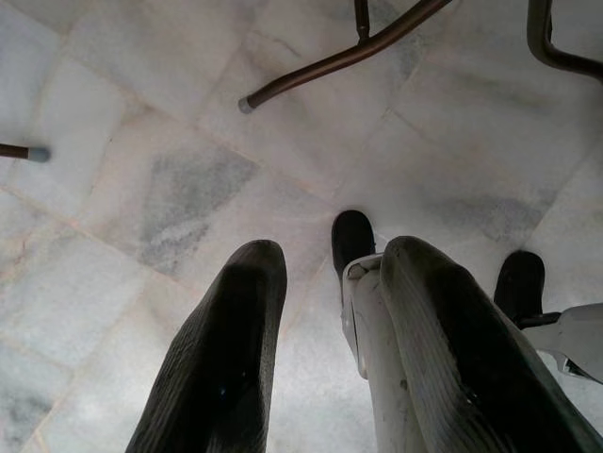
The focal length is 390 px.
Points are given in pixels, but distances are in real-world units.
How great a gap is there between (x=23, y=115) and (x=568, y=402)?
0.875m

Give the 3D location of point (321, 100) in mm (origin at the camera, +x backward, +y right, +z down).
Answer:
(-664, 32, -216)

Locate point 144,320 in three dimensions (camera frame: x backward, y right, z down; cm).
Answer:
(-68.4, -28.7, 17.3)

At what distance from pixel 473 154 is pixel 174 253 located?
553 mm

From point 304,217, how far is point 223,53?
325 mm

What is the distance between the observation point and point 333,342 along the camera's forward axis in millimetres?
664

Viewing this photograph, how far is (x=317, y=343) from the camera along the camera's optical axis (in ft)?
2.182

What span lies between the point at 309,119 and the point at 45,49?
50.3cm

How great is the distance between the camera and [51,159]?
27.26 inches

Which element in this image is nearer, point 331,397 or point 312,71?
point 312,71

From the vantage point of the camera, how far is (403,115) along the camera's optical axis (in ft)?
2.157

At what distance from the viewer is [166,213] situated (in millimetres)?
681

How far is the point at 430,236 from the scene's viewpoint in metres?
0.660

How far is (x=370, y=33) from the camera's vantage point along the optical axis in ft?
2.162

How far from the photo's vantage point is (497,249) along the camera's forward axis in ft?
2.149

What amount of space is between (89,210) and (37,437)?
426mm

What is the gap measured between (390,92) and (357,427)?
588 mm

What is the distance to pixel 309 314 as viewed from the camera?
0.666m

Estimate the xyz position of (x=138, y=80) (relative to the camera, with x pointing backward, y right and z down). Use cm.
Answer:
(-68.3, -29.7, -25.9)

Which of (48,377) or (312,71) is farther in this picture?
(48,377)
